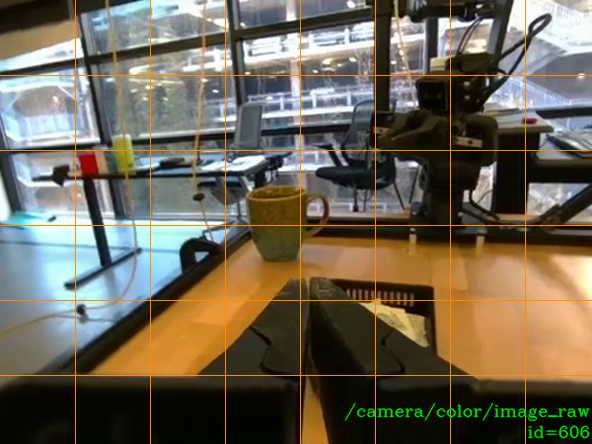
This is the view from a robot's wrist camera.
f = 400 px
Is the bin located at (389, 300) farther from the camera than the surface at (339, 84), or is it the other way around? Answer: The surface at (339, 84)
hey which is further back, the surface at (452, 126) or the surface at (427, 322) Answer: The surface at (452, 126)
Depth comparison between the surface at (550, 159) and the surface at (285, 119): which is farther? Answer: The surface at (285, 119)
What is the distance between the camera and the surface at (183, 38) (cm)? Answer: About 346 cm
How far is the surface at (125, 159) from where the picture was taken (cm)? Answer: About 255 cm
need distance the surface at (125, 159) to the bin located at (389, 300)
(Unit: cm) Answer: About 248 cm
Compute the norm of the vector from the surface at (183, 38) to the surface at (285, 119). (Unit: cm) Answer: About 117 cm
